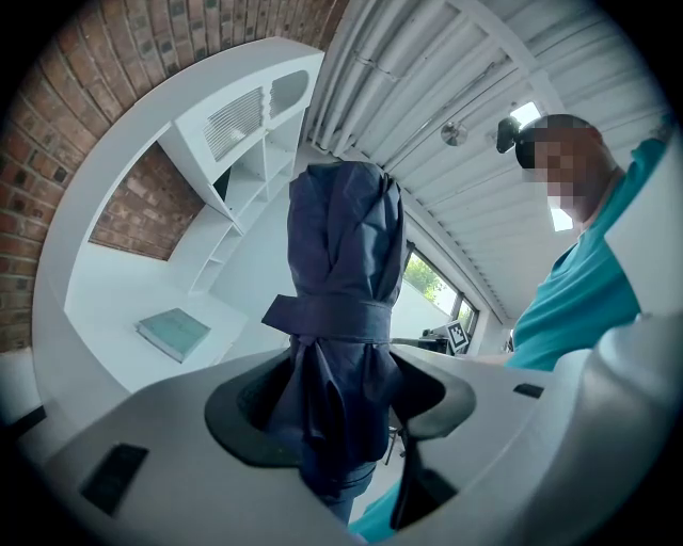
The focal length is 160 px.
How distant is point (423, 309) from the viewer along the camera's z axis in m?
2.55

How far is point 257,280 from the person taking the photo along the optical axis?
4.600ft

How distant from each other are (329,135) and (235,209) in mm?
1215

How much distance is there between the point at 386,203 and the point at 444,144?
190.4cm

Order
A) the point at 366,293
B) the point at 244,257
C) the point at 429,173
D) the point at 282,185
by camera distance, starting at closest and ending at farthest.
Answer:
the point at 366,293, the point at 282,185, the point at 244,257, the point at 429,173

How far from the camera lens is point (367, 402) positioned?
0.08m

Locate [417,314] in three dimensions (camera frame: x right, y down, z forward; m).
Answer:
(1.280, 0.714, 2.499)

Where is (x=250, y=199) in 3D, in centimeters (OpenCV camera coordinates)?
(-54.1, -42.8, 84.5)

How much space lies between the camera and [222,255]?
101.2 centimetres

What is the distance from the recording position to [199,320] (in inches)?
22.95

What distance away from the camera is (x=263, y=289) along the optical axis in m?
1.42

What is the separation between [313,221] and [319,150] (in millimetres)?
1940

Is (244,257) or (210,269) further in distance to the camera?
(244,257)

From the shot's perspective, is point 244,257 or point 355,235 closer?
point 355,235

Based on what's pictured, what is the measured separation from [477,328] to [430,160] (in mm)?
3689

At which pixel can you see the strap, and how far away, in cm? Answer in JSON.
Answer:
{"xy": [333, 318], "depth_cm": 9.5}

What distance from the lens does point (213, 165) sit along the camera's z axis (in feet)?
1.31

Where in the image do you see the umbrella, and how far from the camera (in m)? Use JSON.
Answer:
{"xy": [339, 266], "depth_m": 0.099}

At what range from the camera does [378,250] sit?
10.0 centimetres
